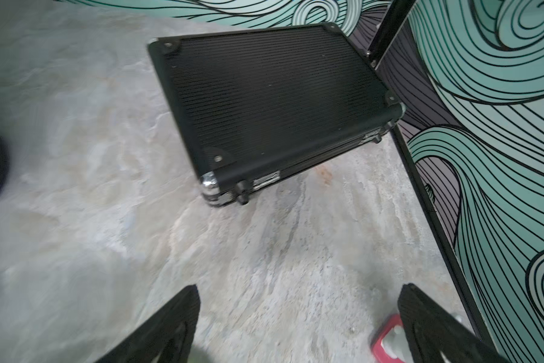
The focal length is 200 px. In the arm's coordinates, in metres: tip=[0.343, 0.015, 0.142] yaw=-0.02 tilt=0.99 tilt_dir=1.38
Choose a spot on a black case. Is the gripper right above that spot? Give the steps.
Black case: at (273, 97)
Where the gripper would land: (263, 297)
Gap right in the image ≈ -0.013 m, ignoring height (the point only appears right of the landing spot because of the viewpoint)
Gap up in the image ≈ 0.204 m
Image right, in the arm's axes = (cos(yaw), sin(yaw)) = (cos(-0.02), sin(-0.02)) = (1.000, -0.020)
Image up, in the arm's axes = (-sin(yaw), cos(yaw)) = (0.020, 1.000)
Move = gap right · image right + gap up · image up = -0.013 · (1.000, -0.020) + 0.204 · (0.020, 1.000) = (-0.009, 0.204) m
Goal = tip + move = (0.343, 0.015) + (-0.009, 0.204) = (0.334, 0.219) m
Distance to move = √((-0.009)² + 0.204²) = 0.204 m
Lined up (within 0.02 m)? 0.204 ≥ 0.02, so no
